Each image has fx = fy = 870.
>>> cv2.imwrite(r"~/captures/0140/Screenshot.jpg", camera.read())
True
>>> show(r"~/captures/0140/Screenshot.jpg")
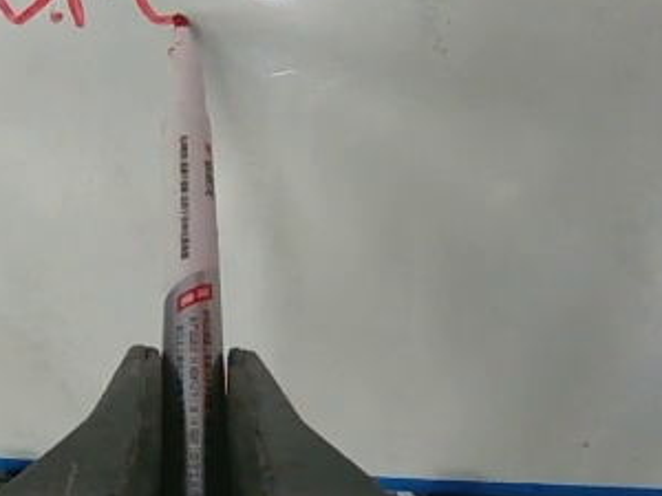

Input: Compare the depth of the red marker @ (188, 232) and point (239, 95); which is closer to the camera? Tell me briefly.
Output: I'd say the red marker @ (188, 232).
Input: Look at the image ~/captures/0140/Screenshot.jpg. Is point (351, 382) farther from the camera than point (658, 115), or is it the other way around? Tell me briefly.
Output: The farther one is point (351, 382).
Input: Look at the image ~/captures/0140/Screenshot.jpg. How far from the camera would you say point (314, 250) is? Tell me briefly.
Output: Maybe 231 mm.
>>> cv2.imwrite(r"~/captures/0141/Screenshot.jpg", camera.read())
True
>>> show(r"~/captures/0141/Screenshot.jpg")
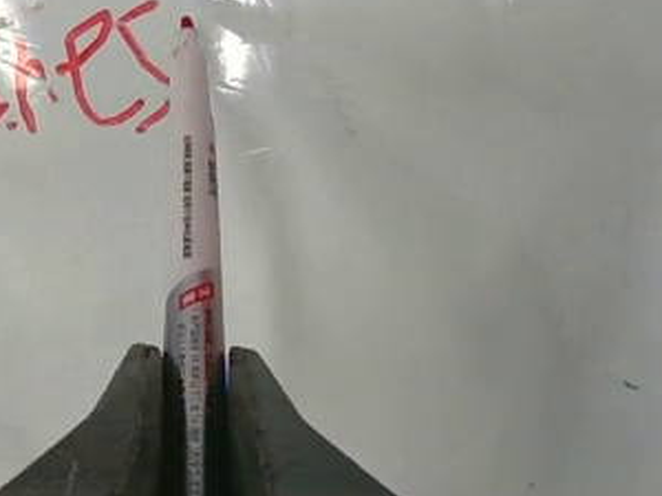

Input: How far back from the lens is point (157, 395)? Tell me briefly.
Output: It's about 117 mm away.
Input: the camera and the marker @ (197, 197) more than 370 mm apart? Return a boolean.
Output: false
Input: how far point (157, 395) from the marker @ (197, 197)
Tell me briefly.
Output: roughly 53 mm
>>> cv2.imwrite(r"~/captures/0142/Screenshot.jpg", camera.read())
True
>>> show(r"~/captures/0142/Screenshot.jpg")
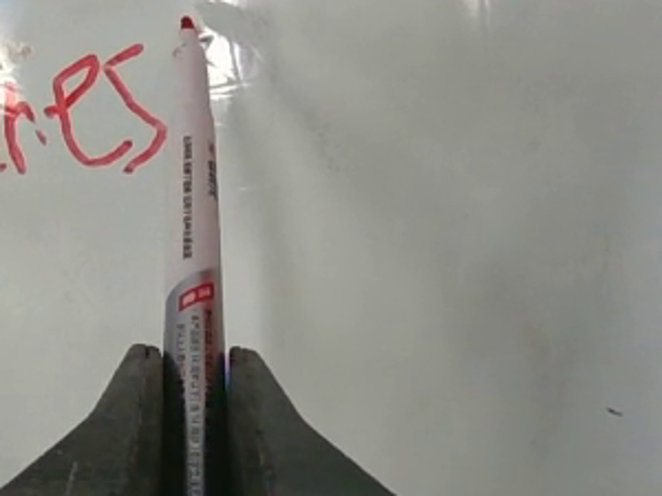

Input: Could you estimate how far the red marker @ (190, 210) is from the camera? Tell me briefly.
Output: About 158 mm from the camera.
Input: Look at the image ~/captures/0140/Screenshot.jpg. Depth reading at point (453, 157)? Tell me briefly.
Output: About 213 mm from the camera.
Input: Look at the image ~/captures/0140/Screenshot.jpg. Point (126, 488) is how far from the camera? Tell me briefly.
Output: 84 mm, roughly.
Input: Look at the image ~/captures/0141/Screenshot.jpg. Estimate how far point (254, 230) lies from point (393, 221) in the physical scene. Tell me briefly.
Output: About 37 mm, straight-line.
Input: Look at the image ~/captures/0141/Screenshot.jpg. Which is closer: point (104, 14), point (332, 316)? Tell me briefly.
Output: It looks like point (104, 14) is nearer.
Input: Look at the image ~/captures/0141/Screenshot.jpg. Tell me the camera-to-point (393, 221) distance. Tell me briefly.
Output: Looks like 236 mm.
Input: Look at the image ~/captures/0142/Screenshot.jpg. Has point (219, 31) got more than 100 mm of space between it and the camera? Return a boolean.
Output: true
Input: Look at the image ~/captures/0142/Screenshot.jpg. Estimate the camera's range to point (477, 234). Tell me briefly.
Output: 237 mm, roughly.
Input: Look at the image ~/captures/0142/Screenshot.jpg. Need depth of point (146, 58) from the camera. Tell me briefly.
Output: It's 211 mm away.
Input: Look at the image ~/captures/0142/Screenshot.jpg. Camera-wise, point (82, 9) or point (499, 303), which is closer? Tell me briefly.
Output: Pretty sure it's point (82, 9).
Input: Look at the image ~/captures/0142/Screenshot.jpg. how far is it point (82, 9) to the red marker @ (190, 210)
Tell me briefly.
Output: Around 78 mm.
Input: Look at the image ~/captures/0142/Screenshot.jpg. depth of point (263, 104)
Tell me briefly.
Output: It's 218 mm away.
